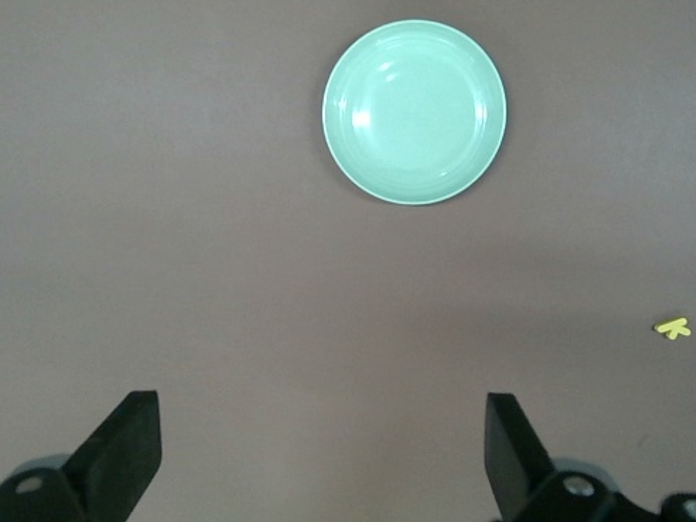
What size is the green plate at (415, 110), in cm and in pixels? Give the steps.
Physical size ≈ 20.0 cm
Opposite edges: (415, 20), (415, 204)
Size in the image = 204 − 20 = 184 px
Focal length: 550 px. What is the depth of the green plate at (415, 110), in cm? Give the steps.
Depth = focal length × physical size / size in the image = 550 × 20.0 / 184 = 59.8 cm
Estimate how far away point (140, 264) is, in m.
0.659
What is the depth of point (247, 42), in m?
0.628
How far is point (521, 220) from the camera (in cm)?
63.3
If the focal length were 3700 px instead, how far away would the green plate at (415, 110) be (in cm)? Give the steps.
Depth = focal length × physical size / size in the image = 3700 × 20.0 / 184 = 402.2 cm
